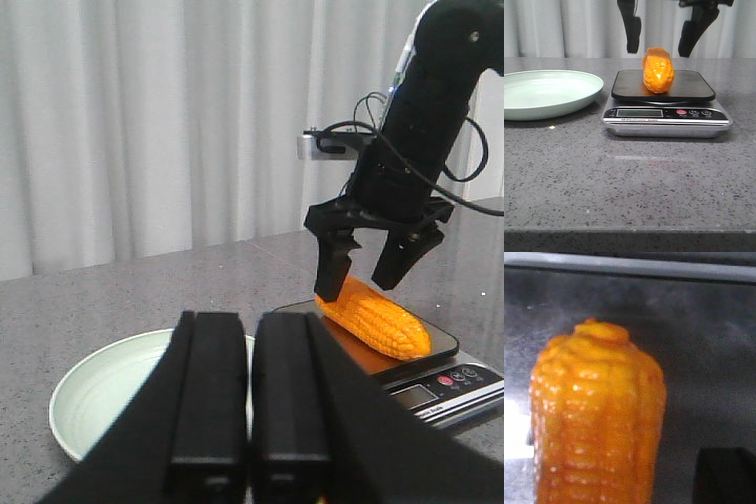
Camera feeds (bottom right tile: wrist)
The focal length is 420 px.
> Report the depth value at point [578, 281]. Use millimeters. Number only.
156
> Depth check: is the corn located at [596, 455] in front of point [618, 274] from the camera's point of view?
yes
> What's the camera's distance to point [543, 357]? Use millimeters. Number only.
138
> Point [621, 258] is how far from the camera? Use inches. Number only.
7.3
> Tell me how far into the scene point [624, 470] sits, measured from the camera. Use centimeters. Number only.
12.7
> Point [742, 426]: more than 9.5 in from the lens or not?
no
